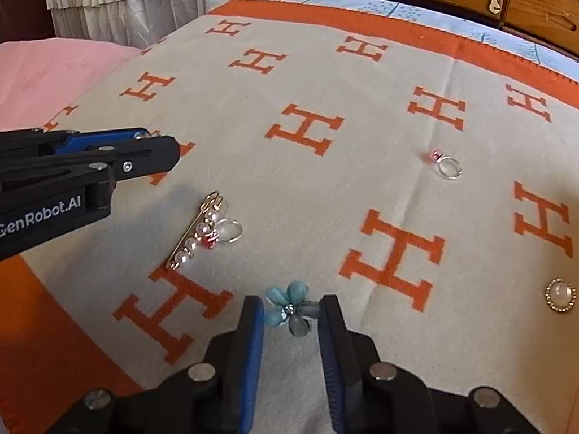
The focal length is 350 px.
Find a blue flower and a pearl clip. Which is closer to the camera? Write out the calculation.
Blue flower: pixel (290, 309), depth ≈ 12.0 cm
Pearl clip: pixel (208, 230), depth ≈ 18.2 cm
Depths: 12.0 < 18.2
Closer to the camera: blue flower
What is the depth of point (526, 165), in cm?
20.4
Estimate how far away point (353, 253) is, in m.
0.171
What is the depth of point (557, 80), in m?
0.286
